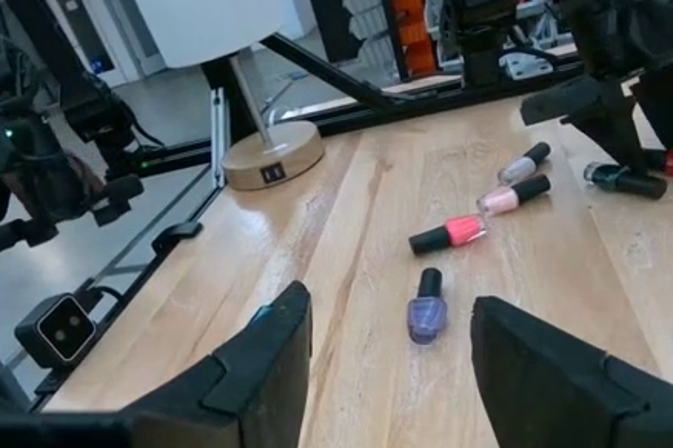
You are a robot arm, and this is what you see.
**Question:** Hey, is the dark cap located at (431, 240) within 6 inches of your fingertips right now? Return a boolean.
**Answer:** false

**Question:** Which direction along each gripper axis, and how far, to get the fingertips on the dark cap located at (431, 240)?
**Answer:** 2.5 inches right, 3.7 inches down and 10.8 inches forward

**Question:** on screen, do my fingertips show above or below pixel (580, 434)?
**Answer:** above

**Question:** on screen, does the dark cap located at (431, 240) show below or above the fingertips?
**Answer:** above

